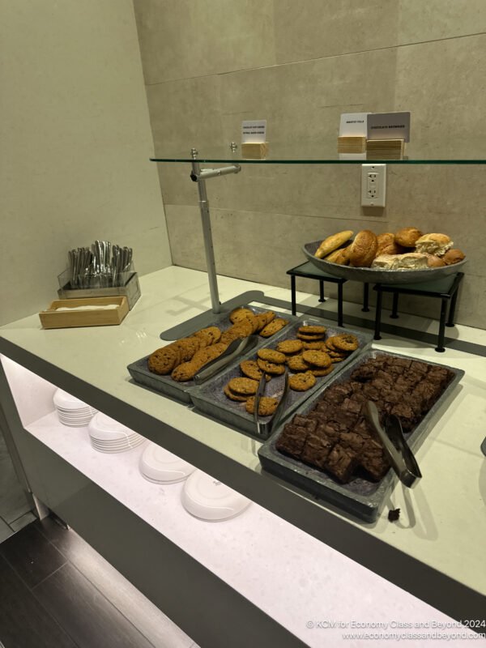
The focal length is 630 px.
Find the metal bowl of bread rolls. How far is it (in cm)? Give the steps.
Position in the image: (386, 256)
Opposite edges: (304, 253), (466, 259)
Span in the image = sqrt((466 - 304)^2 + (259 - 253)^2) = 162 px
Real span: about 36.9 cm
Distance = focal length * real span / span in the image = 630 * 36.9 / 162 = 143.5 cm
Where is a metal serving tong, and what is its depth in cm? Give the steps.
Position in the image: (394, 445)
Opposite edges: (370, 400), (415, 484)
Span in the image = sqrt((415 - 370)^2 + (484 - 400)^2) = 95 px
Real span: about 16.1 cm
Distance = focal length * real span / span in the image = 630 * 16.1 / 95 = 106.8 cm
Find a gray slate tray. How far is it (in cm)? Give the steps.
Position in the image: (359, 487)
Opposite edges: (300, 487), (462, 375)
Span in the image = sqrt((462 - 300)^2 + (487 - 375)^2) = 197 px
Real span: about 33.2 cm
Distance = focal length * real span / span in the image = 630 * 33.2 / 197 = 106.2 cm
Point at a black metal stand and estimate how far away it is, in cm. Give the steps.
Position in the image: (426, 291)
Opposite edges: (377, 304), (457, 298)
Span in the image = sqrt((457 - 377)^2 + (304 - 298)^2) = 80 px
Real span: about 18.3 cm
Distance = focal length * real span / span in the image = 630 * 18.3 / 80 = 144.1 cm
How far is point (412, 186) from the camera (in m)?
1.526
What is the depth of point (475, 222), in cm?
145.4
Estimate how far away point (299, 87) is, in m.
1.638
